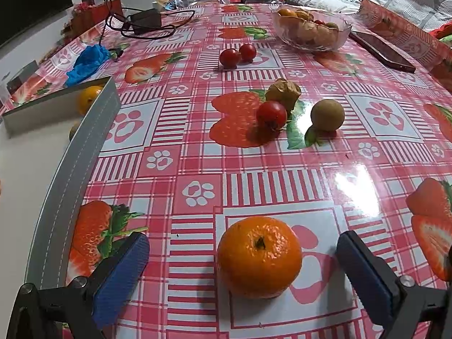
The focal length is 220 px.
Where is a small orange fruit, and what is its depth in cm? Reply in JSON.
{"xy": [258, 249], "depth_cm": 8.1}
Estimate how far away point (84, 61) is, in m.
0.275
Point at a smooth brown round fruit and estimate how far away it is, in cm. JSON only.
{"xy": [327, 113], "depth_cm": 15.2}
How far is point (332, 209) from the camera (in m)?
0.123
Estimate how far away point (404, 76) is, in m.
0.255
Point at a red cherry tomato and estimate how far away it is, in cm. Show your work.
Location: (270, 113)
Edge pixels: (256, 115), (287, 115)
Size in pixels = 287 − 256 = 31 px
True size ≈ 2.2 cm
Depth = focal length × true size / size in pixels = 220 × 2.2 / 31 = 15.6 cm
